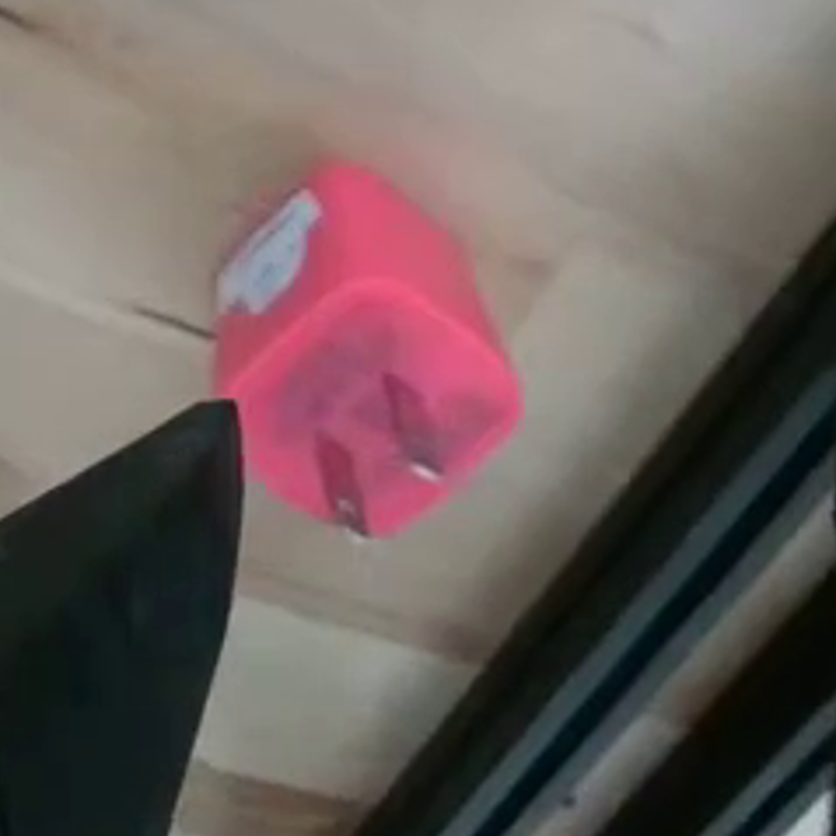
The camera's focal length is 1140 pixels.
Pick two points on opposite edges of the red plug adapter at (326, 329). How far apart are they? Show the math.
True size ≈ 4.9 cm
Opposite edges: (242, 245), (472, 475)
Apparent size = sqrt((472 - 242)^2 + (475 - 245)^2) = 325 px
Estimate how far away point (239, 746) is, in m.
0.242
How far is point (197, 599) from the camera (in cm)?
9.1
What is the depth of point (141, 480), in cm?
8.6
